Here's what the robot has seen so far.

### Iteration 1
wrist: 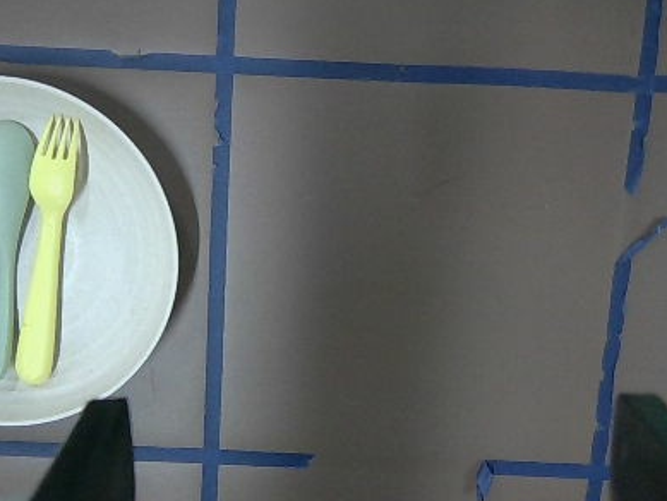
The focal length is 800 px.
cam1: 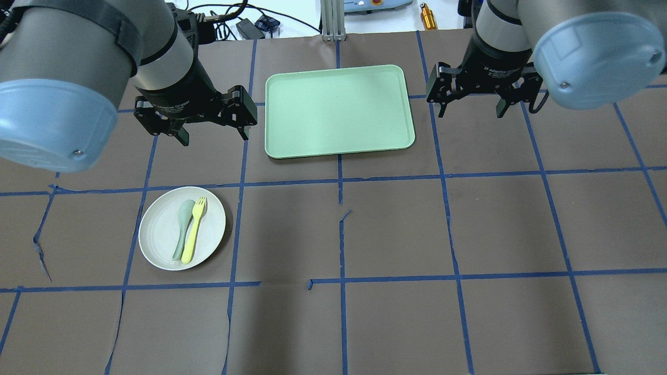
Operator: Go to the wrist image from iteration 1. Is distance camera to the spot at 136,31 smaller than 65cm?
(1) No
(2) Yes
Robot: (2) Yes
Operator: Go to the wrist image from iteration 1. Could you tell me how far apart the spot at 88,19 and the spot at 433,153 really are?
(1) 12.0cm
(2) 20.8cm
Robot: (2) 20.8cm

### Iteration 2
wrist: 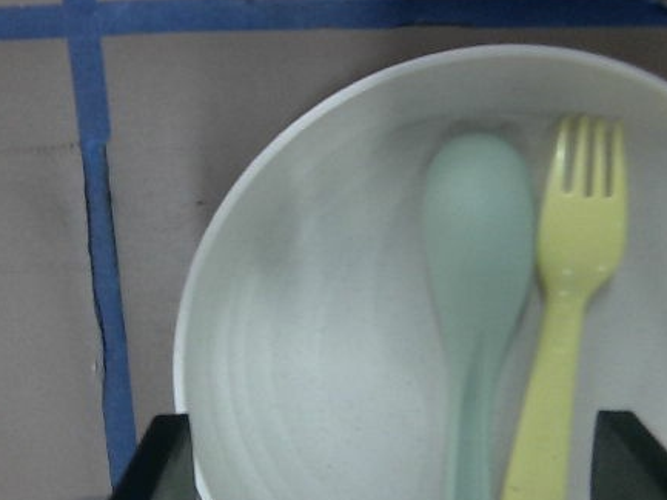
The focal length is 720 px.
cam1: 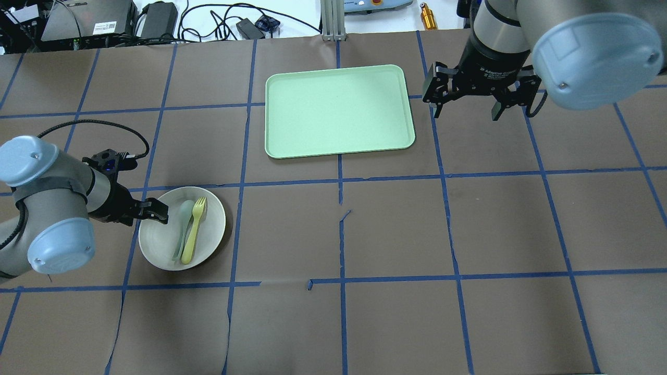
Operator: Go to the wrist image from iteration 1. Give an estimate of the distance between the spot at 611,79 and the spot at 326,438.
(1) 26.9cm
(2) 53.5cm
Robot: (1) 26.9cm
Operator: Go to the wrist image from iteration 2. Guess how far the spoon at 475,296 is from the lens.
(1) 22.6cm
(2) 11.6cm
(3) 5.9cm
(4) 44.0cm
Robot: (1) 22.6cm
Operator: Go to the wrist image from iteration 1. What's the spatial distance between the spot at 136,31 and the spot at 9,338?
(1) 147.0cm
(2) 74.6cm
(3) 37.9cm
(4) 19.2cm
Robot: (4) 19.2cm
